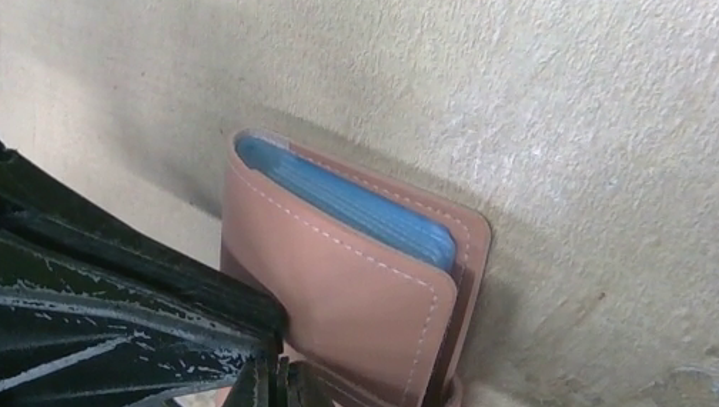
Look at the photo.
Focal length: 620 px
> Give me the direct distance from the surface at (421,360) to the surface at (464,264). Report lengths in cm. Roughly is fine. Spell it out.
two centimetres
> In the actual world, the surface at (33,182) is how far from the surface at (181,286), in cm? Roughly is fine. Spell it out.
four centimetres
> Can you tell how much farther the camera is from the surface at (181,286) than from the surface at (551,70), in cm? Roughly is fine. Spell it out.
two centimetres
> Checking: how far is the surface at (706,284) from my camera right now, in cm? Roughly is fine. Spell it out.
eleven centimetres
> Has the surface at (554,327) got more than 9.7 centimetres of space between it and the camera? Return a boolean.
true
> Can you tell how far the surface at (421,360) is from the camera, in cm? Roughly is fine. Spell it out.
fourteen centimetres
